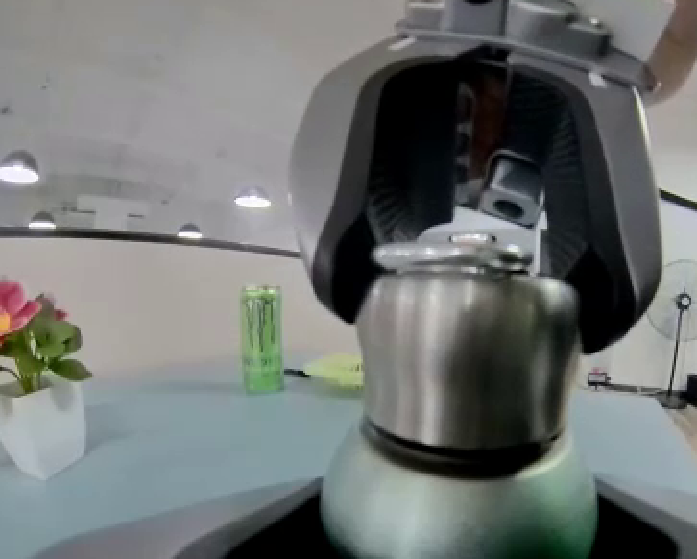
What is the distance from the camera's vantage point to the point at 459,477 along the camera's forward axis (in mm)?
53

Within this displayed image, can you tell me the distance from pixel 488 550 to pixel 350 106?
118 mm

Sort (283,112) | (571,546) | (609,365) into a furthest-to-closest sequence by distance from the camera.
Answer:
1. (283,112)
2. (609,365)
3. (571,546)

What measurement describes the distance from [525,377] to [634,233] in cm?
4.0

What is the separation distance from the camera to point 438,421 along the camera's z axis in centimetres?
5.8

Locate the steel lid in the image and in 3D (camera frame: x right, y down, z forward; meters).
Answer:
(465,364), at (0.024, 0.017, 0.055)

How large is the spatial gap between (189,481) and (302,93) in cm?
448.5

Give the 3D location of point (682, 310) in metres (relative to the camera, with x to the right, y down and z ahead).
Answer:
(3.106, 0.105, 1.561)

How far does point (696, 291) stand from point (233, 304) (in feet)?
11.836

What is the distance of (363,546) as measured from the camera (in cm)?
5.8

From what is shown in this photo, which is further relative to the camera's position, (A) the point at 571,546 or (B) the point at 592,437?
(B) the point at 592,437

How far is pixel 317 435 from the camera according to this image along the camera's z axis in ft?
0.872

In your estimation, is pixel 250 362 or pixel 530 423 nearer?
pixel 530 423

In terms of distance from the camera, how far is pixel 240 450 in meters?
0.238

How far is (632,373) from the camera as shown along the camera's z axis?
1.902 meters

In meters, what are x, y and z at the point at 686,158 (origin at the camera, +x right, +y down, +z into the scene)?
(3.291, -1.584, 1.683)

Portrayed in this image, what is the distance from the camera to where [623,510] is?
3.9 centimetres

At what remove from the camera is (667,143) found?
72.57 inches
